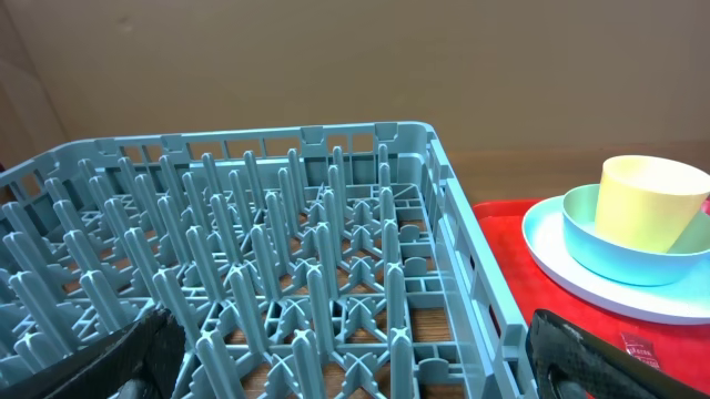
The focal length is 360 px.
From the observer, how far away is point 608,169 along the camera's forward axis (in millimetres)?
323

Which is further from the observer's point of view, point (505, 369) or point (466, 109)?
point (466, 109)

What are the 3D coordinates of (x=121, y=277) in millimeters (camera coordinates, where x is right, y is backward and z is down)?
(-239, -364, 78)

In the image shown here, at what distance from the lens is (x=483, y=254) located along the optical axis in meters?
0.221

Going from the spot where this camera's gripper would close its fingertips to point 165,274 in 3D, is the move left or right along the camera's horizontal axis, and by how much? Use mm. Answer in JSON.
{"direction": "left", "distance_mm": 125}

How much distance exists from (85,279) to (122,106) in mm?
461

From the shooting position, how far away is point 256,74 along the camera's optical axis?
565 millimetres

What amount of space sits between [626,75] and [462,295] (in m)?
0.531

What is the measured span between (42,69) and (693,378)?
2.846ft

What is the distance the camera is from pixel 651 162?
1.074 ft

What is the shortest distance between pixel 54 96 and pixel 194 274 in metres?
0.482

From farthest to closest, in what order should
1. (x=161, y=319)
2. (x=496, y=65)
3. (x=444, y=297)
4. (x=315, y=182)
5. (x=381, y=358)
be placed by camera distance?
(x=496, y=65) → (x=315, y=182) → (x=444, y=297) → (x=381, y=358) → (x=161, y=319)

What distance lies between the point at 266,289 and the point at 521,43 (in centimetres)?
50.2

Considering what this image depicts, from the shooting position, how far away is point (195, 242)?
0.292m

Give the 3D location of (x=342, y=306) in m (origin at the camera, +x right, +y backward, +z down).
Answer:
(-0.011, -0.302, 0.088)

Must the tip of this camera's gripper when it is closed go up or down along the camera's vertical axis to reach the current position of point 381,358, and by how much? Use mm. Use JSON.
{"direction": "down", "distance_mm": 80}

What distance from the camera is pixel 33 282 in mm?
253

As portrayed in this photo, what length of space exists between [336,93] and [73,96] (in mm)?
437

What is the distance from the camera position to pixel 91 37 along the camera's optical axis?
54.2cm

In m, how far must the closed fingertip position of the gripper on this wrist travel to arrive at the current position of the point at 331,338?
0.180

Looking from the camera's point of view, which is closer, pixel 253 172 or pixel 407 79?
pixel 253 172

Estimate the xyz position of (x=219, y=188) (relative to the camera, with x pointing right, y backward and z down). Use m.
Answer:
(-0.169, -0.444, -0.015)

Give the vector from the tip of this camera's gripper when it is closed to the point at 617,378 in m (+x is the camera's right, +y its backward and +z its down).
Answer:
(0.047, 0.032, -0.002)

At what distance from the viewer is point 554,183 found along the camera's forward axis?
0.497 m

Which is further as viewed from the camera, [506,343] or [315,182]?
[315,182]

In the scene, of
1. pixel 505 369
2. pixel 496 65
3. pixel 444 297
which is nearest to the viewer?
pixel 505 369

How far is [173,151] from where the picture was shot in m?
0.472
